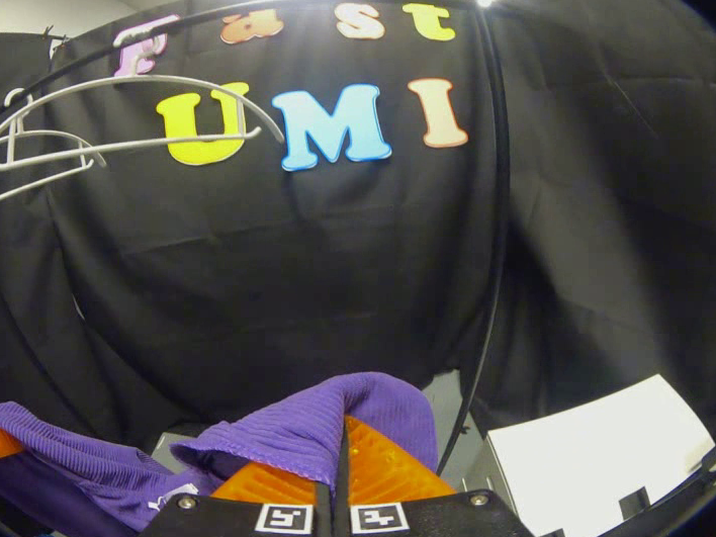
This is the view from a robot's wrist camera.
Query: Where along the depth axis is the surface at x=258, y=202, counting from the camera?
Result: Approximately 97.3 cm.
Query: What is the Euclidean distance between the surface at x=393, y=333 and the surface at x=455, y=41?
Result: Approximately 132.0 cm.
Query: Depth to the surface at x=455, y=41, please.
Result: Approximately 93.7 cm.
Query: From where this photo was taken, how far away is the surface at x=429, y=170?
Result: Approximately 104.1 cm.
